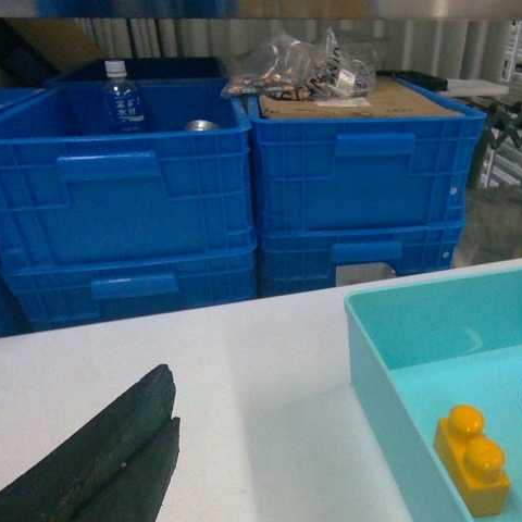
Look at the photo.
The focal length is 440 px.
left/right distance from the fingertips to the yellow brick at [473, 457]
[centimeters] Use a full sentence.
For the fingers to line up with the yellow brick at [473, 457], the hand should shift 9.7 cm right.
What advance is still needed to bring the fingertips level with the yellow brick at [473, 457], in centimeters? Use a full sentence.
The remaining forward travel before the fingers are even with the yellow brick at [473, 457] is 11.7 cm.
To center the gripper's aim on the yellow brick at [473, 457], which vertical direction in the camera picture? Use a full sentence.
To point straight at the yellow brick at [473, 457], the robot's hand shifts in its camera picture down.
